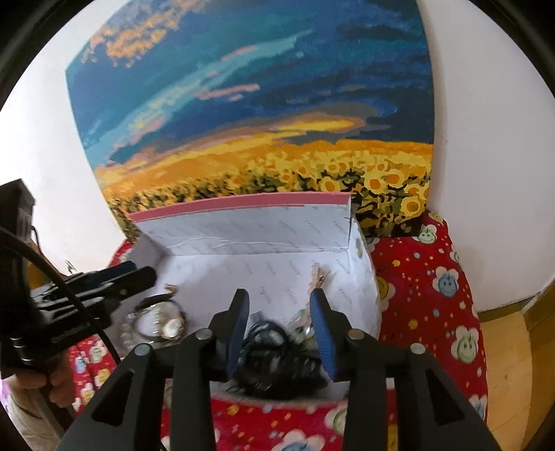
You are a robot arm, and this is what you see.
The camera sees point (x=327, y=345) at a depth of 0.08 metres.
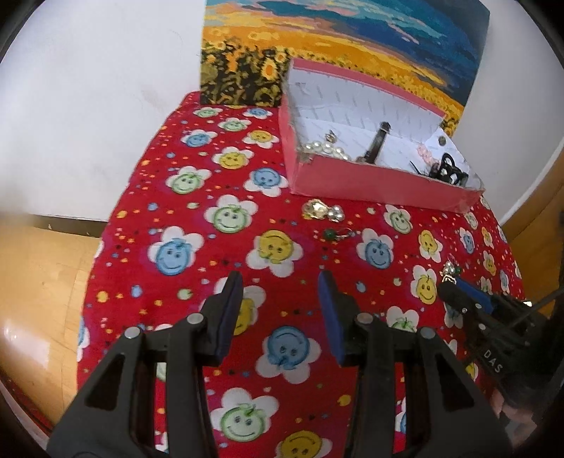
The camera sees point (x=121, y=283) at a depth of 0.12 metres.
